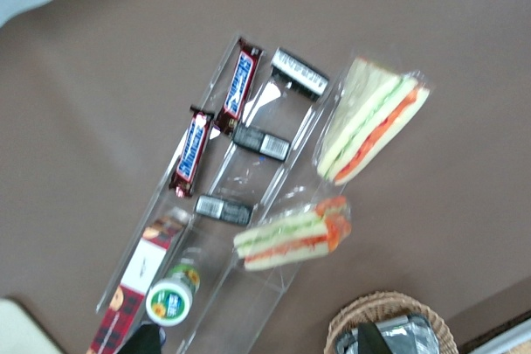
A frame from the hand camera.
With respect to the fingers, the sandwich @ x=381, y=100 is located on the right.
Pointing the TCP at the sandwich @ x=381, y=100 means moving it in the image up.
The approach-axis offset between the TCP and the sandwich @ x=381, y=100 is 192mm.
